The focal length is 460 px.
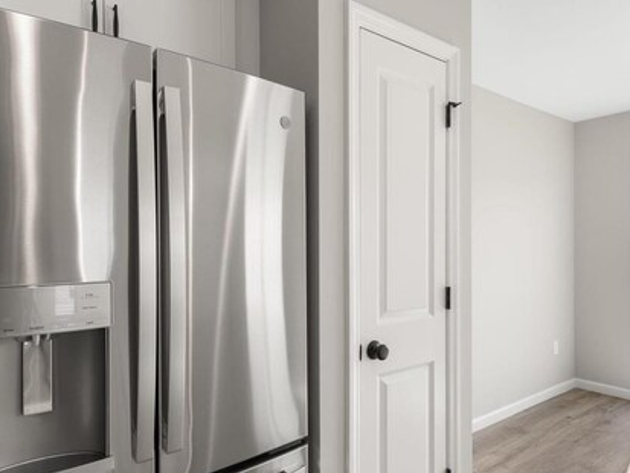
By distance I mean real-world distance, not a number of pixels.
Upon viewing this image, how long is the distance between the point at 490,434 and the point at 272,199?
284 cm

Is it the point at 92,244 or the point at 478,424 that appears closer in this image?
the point at 92,244

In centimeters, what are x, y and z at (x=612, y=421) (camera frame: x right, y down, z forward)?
(235, 146, 339)

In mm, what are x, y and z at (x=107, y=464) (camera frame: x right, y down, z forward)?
(-482, 538, 1130)

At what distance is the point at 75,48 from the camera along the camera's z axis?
1.13m

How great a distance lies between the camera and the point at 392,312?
1776 mm

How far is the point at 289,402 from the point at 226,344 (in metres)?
0.30

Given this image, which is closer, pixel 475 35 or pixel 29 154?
pixel 29 154

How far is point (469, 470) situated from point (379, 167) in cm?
143

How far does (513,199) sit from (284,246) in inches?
112

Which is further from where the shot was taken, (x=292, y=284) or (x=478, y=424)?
(x=478, y=424)

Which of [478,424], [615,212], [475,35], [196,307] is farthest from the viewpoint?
[615,212]

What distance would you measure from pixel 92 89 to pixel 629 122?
4.41m

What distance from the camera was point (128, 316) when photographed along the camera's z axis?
3.89 feet

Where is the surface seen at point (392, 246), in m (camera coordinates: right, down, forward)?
(0.31, 0.04, 1.77)

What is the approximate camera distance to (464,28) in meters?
2.07

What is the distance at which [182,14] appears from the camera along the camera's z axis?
1.71m

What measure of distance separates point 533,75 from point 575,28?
2.37 feet

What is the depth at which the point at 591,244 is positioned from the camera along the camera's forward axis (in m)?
4.19

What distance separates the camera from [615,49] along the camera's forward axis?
275cm

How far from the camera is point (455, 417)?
77.1 inches

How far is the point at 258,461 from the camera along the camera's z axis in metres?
1.40

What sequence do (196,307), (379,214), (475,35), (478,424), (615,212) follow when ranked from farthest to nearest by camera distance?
(615,212) > (478,424) > (475,35) > (379,214) > (196,307)
